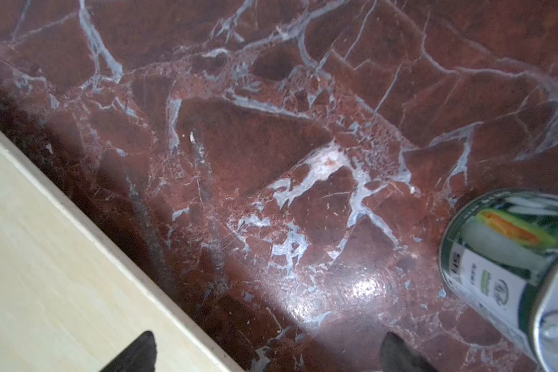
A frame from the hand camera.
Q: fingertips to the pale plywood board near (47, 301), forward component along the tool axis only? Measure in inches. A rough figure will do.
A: 2 inches or so.
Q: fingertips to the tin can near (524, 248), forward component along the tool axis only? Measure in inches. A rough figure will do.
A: 1 inch or so.
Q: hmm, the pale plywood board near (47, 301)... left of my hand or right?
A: Easy: left.
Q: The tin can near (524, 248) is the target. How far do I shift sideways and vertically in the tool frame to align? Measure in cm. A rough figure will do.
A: It's 11 centimetres right and 3 centimetres up.
